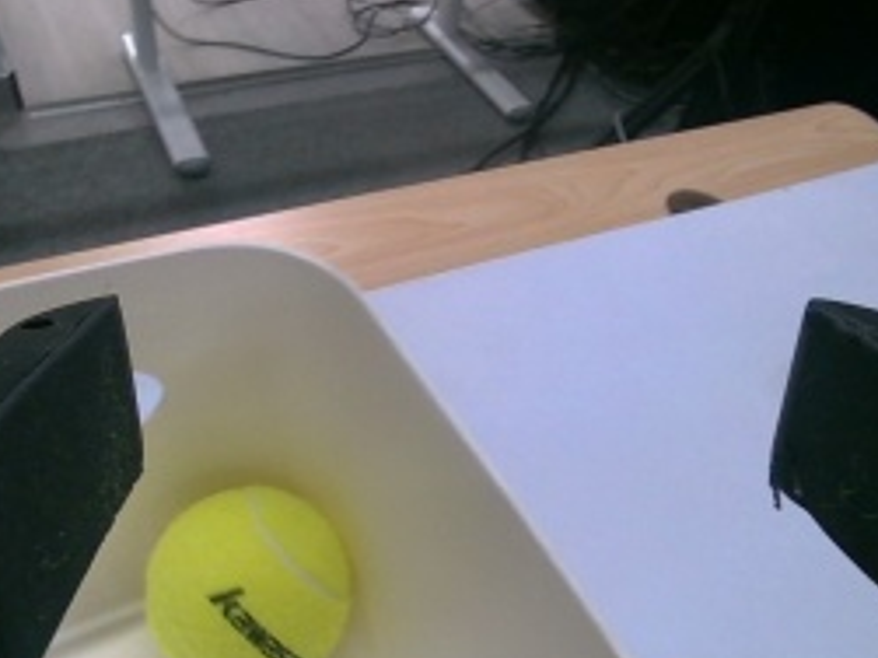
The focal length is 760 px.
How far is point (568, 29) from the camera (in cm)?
206.2
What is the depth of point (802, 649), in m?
0.303
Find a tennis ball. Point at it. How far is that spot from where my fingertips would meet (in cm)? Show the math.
Where the fingertips would meet: at (442, 369), depth ≈ 10.8 cm
Tennis ball: at (246, 568), depth ≈ 22.2 cm
Ahead = object depth − fingertip depth = 22.2 − 10.8 = 11.4 cm
Right of the fingertips ≈ -5.2 cm
Down from the fingertips ≈ 5.3 cm
Total distance = √(ahead² + right² + down²) = √(11.4² + (-5.2)² + 5.3²) = 13.6 cm
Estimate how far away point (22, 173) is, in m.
1.466
